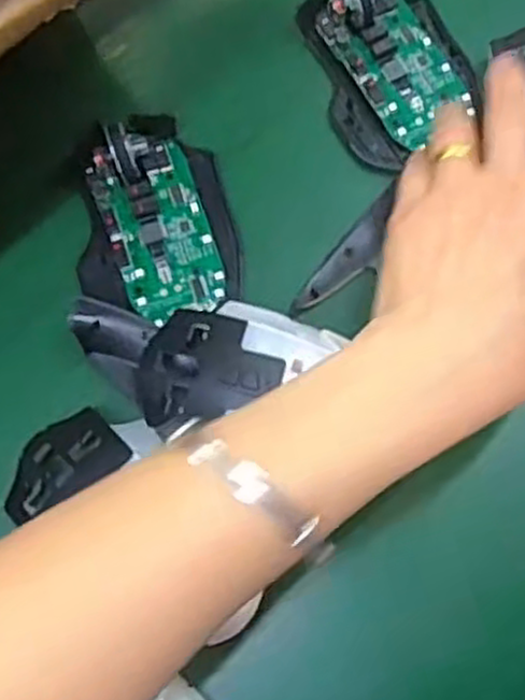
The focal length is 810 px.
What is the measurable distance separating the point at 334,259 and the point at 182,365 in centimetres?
8.8

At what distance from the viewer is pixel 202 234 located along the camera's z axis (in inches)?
15.12

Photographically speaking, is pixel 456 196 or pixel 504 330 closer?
pixel 504 330

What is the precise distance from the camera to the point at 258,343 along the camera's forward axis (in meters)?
0.342

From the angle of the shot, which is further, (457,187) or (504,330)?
(457,187)

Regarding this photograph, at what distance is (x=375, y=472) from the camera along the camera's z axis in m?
0.244

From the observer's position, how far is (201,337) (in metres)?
0.357

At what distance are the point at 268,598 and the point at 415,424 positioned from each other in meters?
0.138

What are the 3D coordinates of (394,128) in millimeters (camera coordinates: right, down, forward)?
(65, -108, 388)

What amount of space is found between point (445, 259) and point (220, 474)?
4.33 inches

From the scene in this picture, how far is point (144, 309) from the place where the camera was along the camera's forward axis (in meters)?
0.376

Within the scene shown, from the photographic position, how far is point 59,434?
0.358m

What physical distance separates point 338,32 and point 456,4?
0.238 feet

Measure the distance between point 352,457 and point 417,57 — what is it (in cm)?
24.0

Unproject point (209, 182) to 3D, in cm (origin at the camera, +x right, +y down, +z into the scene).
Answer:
(-2.5, -8.2, 39.4)

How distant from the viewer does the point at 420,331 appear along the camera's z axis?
0.856 feet

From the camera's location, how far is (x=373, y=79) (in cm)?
38.9

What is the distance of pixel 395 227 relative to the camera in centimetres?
30.0

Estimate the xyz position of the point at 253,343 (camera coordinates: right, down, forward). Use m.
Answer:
(-0.003, -0.003, 0.342)

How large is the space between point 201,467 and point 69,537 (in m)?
0.041
